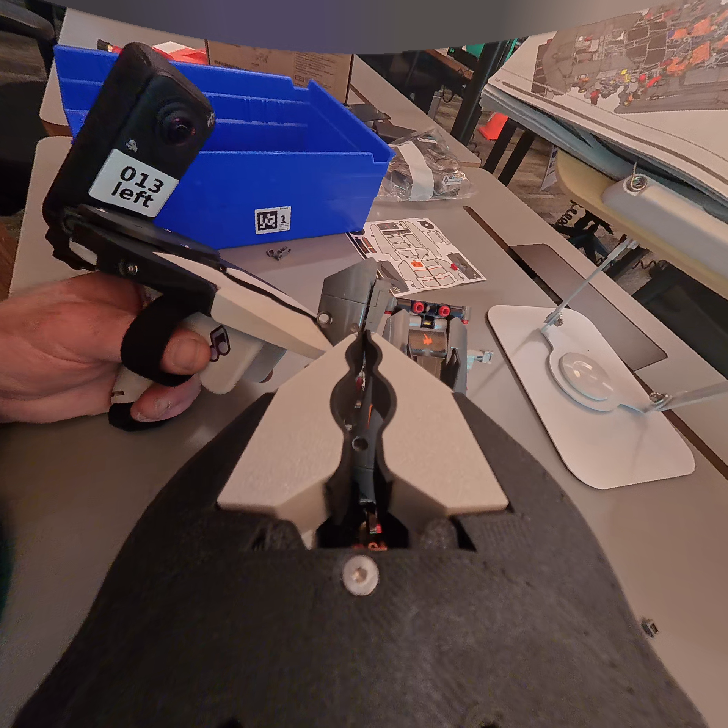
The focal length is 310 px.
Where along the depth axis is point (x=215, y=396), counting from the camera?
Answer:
24.1 cm
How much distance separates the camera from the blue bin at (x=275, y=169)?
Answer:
29.0 cm
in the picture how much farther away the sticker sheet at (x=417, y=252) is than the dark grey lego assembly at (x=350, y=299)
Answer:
26.7 cm
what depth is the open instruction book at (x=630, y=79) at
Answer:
21.6 cm
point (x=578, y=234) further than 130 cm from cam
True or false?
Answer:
True
